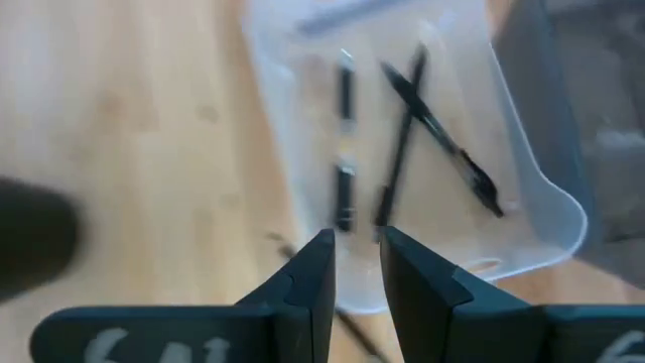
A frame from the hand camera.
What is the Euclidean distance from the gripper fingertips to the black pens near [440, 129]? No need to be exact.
The gap between the jaw tips and the black pens near [440, 129] is about 18 cm.
